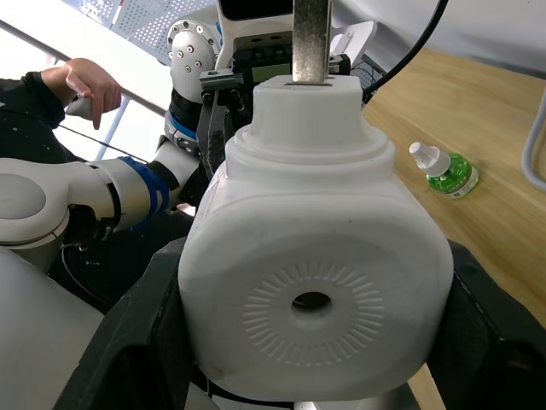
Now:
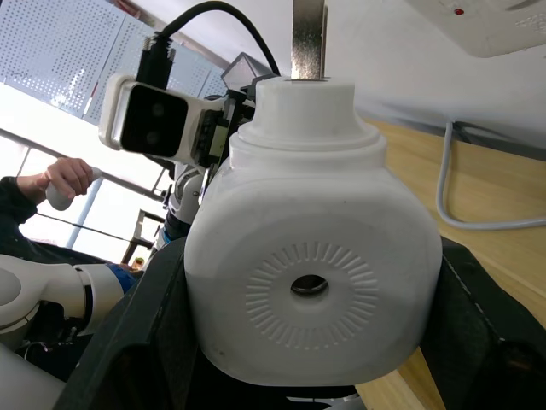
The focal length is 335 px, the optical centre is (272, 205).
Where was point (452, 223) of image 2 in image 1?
[541, 185]
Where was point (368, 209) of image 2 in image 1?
moved
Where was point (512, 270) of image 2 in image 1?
out of view
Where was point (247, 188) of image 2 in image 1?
moved
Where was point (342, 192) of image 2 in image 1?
moved
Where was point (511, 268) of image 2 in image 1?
out of view
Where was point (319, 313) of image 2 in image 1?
moved
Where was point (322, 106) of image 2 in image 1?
moved
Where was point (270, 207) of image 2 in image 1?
moved
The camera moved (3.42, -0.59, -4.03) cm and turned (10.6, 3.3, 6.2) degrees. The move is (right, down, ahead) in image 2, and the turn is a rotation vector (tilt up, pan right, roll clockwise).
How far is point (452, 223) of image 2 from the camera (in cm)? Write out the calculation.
In image 1: (541, 185)
Lens distortion: too large to triangulate
Depth by eye ≈ 35.1 cm
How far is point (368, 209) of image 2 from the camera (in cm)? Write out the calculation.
In image 1: it moved, so can't triangulate
Depth by eye ≈ 6.6 cm
